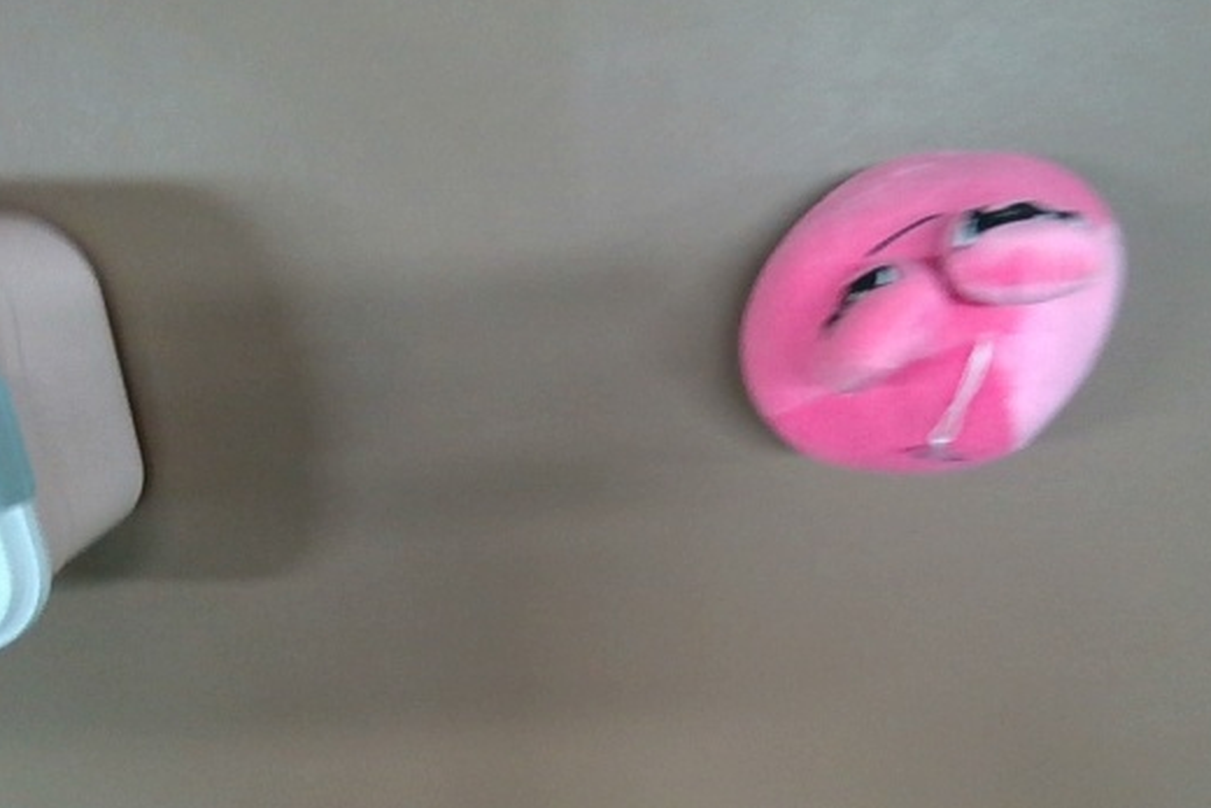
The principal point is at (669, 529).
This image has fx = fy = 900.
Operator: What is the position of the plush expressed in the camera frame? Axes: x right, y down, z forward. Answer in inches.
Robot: (3.9, -3.2, 13.6)
